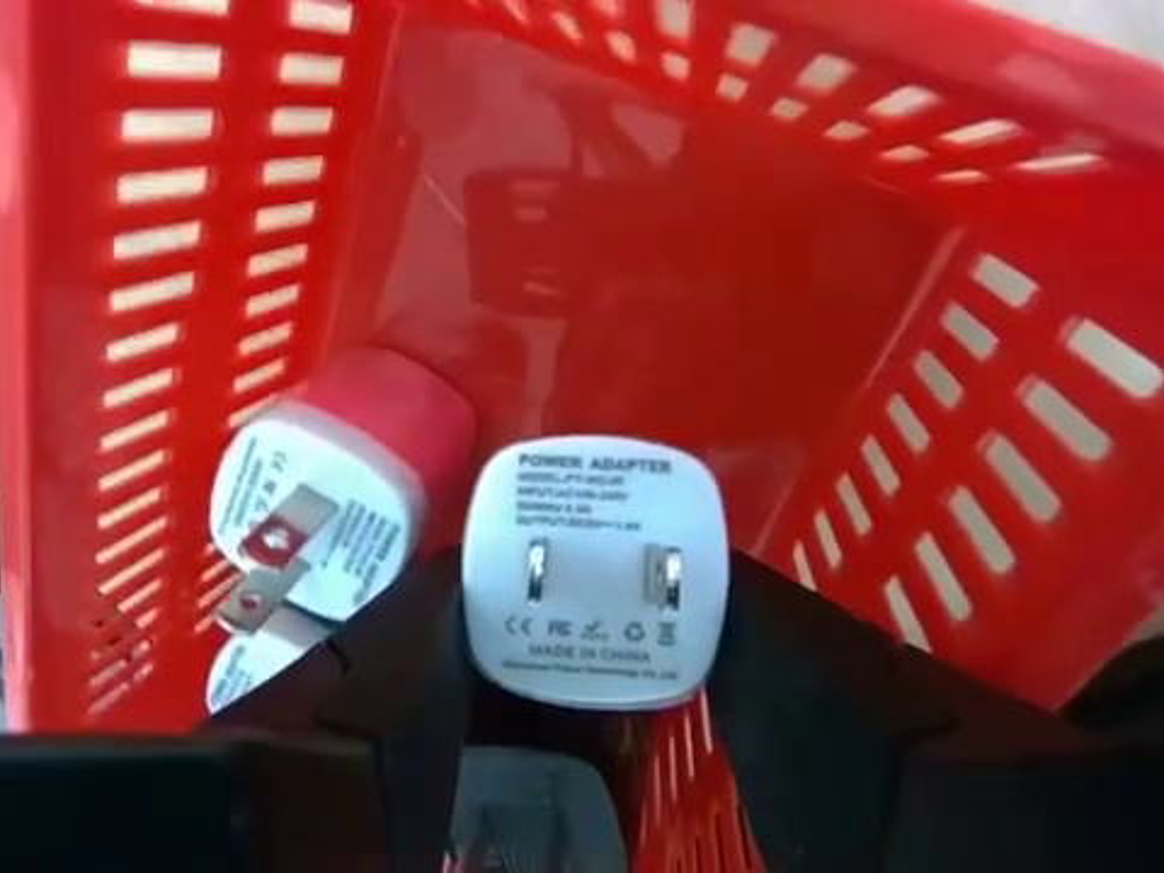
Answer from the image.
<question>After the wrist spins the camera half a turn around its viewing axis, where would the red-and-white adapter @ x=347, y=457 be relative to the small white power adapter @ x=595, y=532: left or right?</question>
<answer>right</answer>
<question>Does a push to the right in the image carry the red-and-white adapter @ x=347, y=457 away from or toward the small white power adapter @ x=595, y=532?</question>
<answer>toward</answer>
